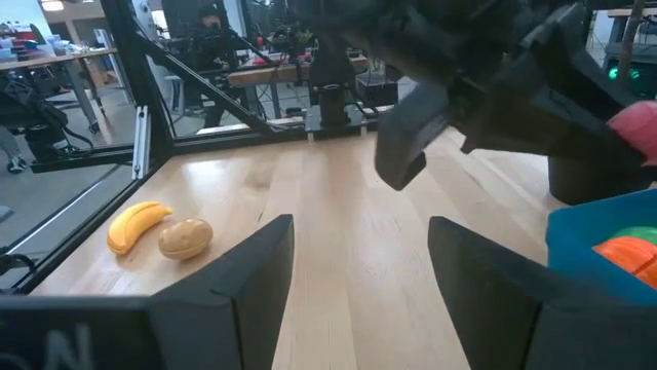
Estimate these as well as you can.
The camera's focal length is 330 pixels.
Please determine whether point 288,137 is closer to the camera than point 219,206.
no
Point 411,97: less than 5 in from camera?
no
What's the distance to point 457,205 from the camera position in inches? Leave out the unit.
15.7
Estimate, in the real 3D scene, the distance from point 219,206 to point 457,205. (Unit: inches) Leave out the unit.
12.5
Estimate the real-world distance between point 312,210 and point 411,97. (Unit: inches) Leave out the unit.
11.0
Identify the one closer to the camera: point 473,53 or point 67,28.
point 473,53
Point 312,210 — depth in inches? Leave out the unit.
16.9
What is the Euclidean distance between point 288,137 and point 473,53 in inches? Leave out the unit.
20.5
